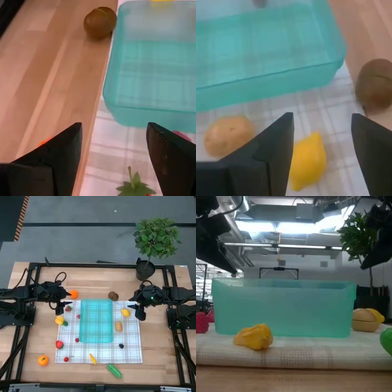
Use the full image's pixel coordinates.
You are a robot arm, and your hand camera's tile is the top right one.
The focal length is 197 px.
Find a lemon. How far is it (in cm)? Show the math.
Pixel: (306, 159)
Opposite edges: (307, 136), (307, 185)
Size in the image = 185 − 136 = 49 px
Actual size ≈ 4.9 cm
Distance from the camera = focal length × actual size ÷ size in the image = 197 × 4.9 ÷ 49 = 19.7 cm
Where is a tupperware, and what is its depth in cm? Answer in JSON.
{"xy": [234, 49], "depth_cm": 30.6}
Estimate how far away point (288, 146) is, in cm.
8.9
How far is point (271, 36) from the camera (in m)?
0.315
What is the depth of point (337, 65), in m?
0.216
